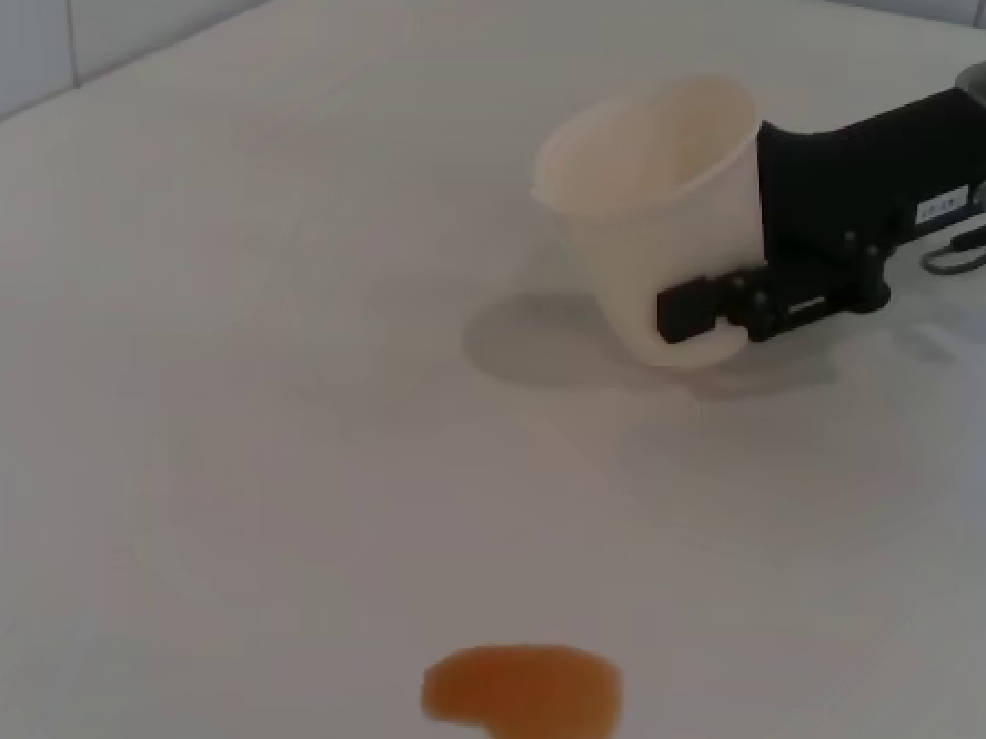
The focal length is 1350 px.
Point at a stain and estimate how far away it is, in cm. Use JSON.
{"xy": [545, 704], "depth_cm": 33.4}
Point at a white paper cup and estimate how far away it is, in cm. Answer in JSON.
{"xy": [649, 178], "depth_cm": 44.8}
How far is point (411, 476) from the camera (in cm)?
40.8
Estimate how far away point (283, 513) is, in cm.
38.8
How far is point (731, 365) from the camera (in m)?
0.48
